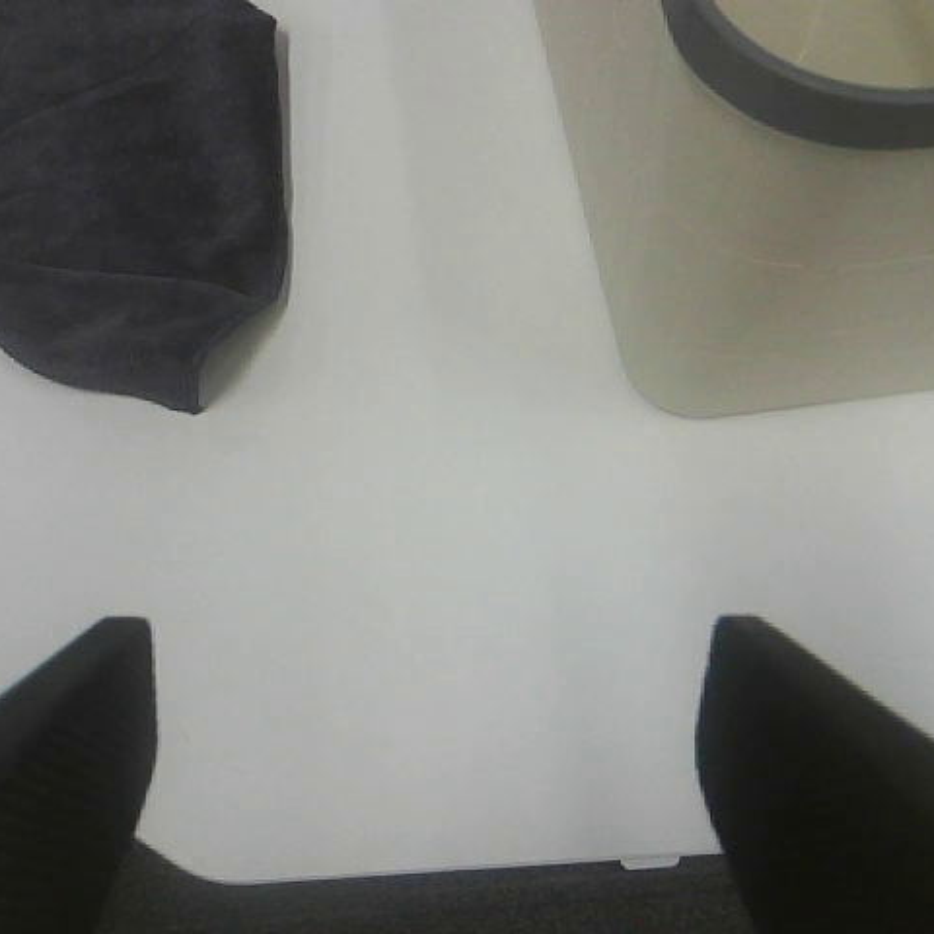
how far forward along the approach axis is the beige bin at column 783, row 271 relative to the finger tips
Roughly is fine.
Estimated 20 cm.
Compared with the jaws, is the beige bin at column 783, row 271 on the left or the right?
right
